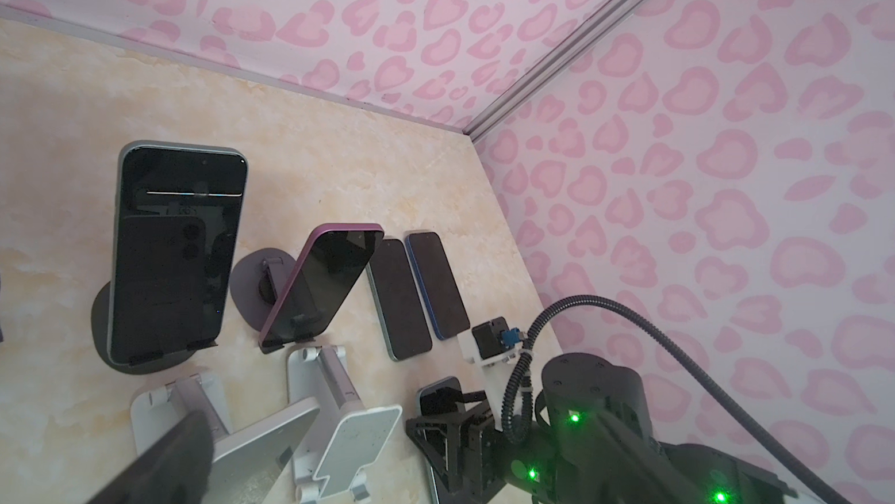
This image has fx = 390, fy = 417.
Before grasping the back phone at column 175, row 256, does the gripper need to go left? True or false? true
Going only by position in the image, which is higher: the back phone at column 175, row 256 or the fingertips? the back phone at column 175, row 256
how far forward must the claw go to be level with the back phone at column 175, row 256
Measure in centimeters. around 15.2 centimeters
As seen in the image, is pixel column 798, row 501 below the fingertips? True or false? true
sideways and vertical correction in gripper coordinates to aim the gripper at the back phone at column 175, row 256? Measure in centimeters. left by 14.0 centimeters; down by 4.8 centimeters
